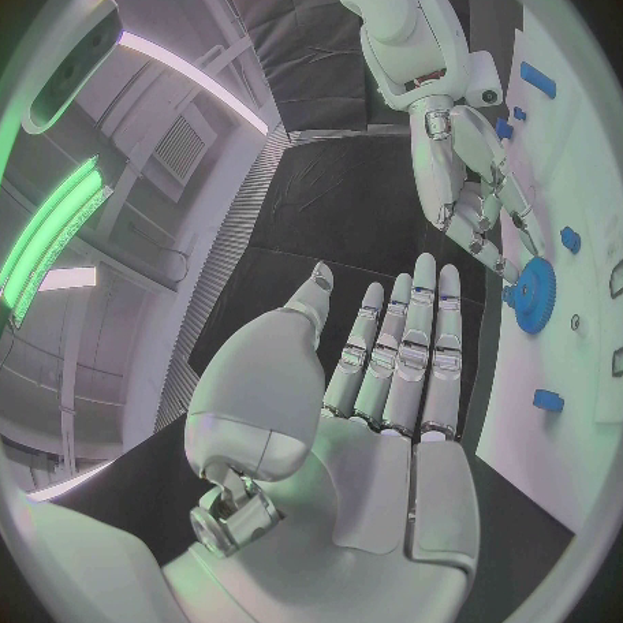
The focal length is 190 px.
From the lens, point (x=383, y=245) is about 30 in away.
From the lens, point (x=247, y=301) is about 40 in away.
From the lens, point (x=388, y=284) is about 27 in away.
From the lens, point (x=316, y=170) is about 42 in away.
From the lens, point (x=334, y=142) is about 43 in away.
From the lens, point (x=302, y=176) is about 44 in away.
